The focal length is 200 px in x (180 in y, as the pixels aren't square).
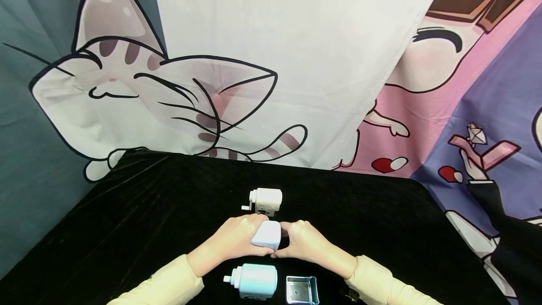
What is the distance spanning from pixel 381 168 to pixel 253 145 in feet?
1.462

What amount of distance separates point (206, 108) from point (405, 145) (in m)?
0.606

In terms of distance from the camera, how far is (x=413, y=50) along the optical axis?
1.360ft

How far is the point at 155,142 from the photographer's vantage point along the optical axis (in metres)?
0.642

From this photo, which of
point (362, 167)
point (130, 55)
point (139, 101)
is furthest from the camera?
point (362, 167)

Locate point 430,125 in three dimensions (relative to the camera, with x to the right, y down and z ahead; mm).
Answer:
(401, -78, 499)

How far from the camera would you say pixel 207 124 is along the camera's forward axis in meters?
0.563

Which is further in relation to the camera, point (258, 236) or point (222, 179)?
point (222, 179)

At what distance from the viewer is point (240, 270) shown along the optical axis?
344mm

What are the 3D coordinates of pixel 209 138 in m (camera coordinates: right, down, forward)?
(-0.192, -0.048, 0.602)

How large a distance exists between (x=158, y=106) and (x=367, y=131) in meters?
0.594

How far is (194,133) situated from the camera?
1.946 ft

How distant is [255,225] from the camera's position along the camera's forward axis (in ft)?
1.306

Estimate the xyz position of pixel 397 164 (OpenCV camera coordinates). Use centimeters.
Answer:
(41.8, 4.1, 66.0)

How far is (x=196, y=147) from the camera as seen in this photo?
640 millimetres

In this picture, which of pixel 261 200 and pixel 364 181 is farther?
pixel 364 181

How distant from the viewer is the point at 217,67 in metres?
0.452

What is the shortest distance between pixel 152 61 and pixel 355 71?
0.464 meters

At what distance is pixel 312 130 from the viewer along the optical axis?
1.874 feet

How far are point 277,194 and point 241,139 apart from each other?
22.3 centimetres

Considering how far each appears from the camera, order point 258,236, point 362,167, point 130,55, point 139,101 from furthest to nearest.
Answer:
point 362,167 → point 139,101 → point 130,55 → point 258,236

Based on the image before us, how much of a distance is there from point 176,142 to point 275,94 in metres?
0.366

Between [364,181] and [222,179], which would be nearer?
[222,179]
